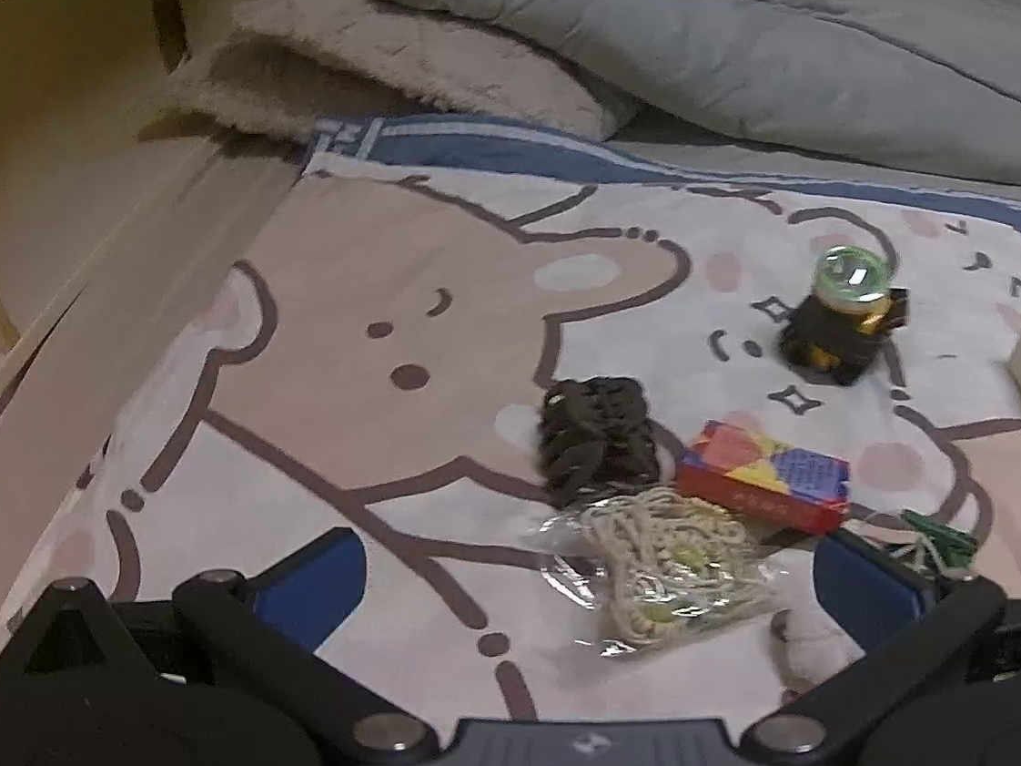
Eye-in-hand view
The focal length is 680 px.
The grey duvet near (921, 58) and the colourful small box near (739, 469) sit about 26.2 in from each other.
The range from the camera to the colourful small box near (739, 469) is 13.6 in.
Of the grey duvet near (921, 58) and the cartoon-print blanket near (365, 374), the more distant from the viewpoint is the grey duvet.
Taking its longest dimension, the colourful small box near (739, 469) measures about 3.6 in.
